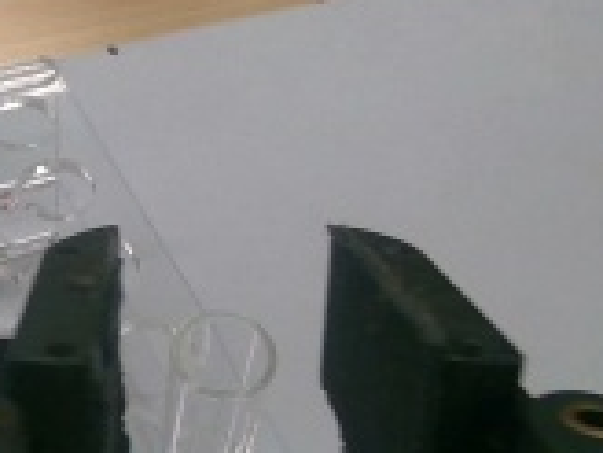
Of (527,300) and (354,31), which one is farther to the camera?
(354,31)

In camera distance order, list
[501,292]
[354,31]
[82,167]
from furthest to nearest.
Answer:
1. [354,31]
2. [501,292]
3. [82,167]

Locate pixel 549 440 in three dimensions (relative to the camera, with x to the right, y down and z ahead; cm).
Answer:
(2.2, 1.9, 7.6)

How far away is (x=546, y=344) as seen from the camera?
0.271 metres

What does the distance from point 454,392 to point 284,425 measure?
15.1cm

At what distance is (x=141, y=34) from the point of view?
372 mm

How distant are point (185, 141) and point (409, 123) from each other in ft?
0.302

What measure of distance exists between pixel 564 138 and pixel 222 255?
0.523 ft

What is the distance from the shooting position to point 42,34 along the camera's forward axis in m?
0.357

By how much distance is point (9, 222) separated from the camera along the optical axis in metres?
0.164

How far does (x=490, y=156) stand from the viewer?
12.98 inches

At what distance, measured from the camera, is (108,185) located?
0.177 meters

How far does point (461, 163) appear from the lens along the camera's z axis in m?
0.323

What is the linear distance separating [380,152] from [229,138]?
0.189ft

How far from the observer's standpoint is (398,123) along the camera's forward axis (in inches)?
13.08

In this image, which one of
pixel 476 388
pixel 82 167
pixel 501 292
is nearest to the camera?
pixel 476 388

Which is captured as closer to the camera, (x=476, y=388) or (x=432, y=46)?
(x=476, y=388)

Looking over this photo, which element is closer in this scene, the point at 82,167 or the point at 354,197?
the point at 82,167

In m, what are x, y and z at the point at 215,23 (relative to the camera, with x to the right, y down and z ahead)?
(-0.038, -0.087, 0.352)

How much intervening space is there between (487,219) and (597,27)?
0.155m

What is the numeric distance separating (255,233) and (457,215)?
0.076 meters

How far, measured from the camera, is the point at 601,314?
28.5 centimetres

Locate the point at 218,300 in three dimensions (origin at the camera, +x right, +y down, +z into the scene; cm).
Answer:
(-2.7, 2.3, 25.2)
